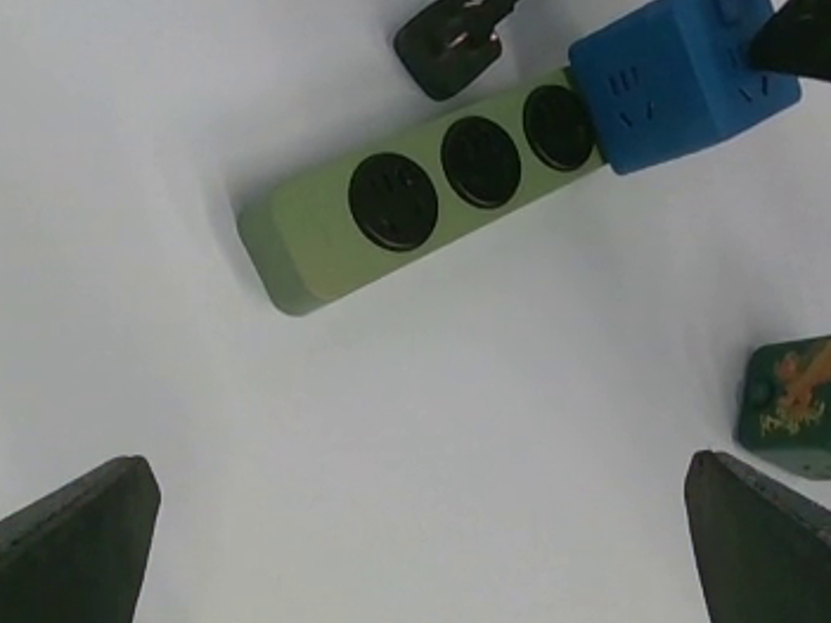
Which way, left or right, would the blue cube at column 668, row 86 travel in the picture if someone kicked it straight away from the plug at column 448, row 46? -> right
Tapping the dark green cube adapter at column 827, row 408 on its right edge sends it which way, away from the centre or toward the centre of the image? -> toward the centre
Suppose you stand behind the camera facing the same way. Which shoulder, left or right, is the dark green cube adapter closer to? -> right
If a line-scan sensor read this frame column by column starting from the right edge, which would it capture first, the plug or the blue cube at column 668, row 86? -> the blue cube
